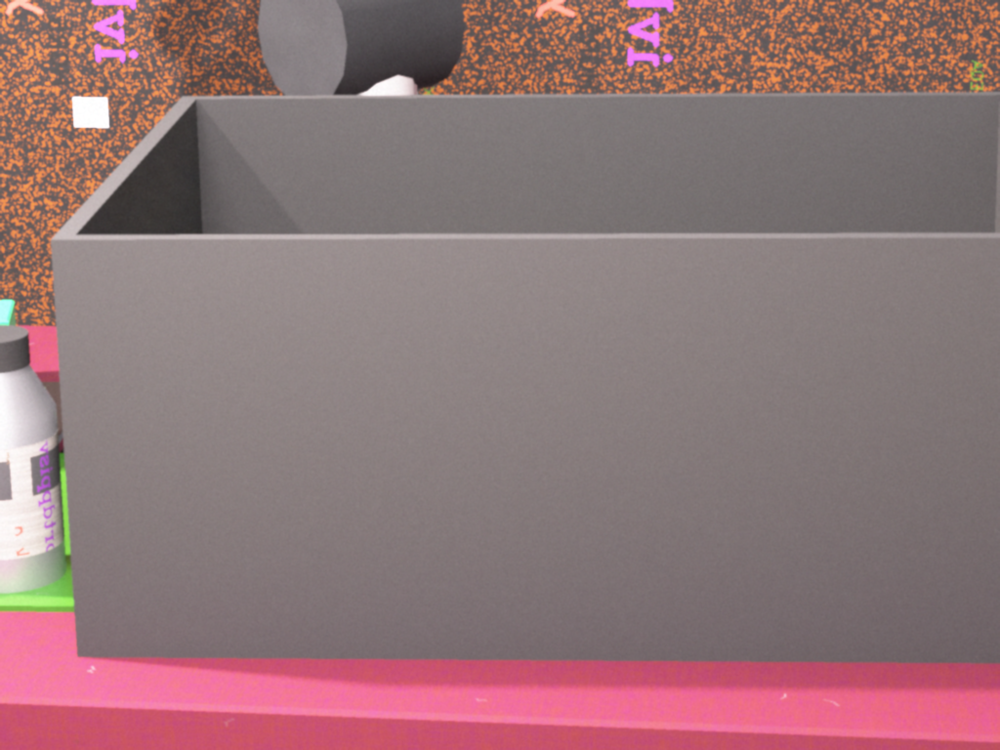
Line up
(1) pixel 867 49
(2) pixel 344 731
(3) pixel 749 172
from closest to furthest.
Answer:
1. (2) pixel 344 731
2. (3) pixel 749 172
3. (1) pixel 867 49

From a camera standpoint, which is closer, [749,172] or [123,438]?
[123,438]

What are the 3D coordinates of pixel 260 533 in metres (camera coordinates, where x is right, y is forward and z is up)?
(-0.093, 1.053, -0.062)

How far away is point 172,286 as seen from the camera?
102.6cm

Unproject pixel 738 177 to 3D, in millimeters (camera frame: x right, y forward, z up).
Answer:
(115, 1300, 95)

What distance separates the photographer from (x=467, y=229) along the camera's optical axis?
4.312ft

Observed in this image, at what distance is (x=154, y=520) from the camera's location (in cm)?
105.3

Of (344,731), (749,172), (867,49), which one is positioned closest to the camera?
(344,731)

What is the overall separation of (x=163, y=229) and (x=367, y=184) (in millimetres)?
131

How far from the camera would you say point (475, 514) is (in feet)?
3.43

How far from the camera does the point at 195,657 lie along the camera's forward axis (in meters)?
1.07

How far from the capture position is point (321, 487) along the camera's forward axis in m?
1.05

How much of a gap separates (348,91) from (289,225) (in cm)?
9.6

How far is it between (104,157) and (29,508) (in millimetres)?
690

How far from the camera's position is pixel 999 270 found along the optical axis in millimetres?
1007

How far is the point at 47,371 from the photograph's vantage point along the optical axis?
1.47 meters

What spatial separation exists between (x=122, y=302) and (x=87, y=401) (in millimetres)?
43

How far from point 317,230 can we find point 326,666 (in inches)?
12.58

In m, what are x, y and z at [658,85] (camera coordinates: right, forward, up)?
(0.101, 1.723, 0.185)

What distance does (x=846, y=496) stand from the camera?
103.5cm

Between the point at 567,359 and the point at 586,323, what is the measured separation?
1.6 cm

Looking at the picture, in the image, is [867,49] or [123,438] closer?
[123,438]
